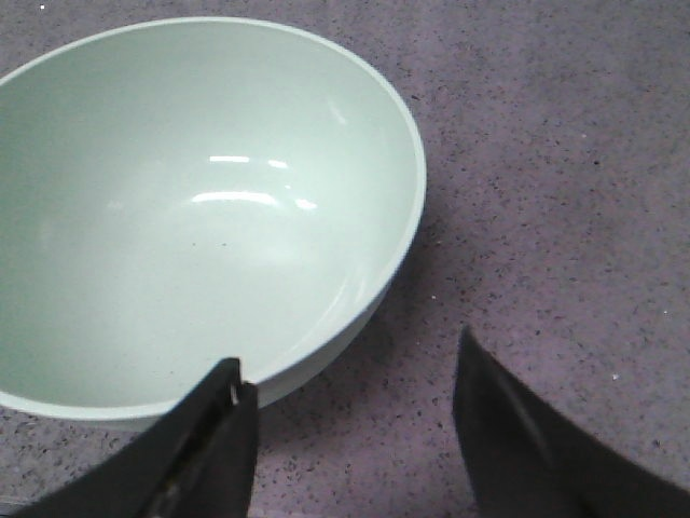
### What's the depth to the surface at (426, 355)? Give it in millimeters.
262 mm

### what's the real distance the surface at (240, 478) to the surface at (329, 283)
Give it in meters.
0.162 m

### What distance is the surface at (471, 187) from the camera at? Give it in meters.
0.325 m

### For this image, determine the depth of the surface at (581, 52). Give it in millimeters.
401 mm

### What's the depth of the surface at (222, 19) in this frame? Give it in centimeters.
26.1 cm

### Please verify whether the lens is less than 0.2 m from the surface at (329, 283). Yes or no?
No

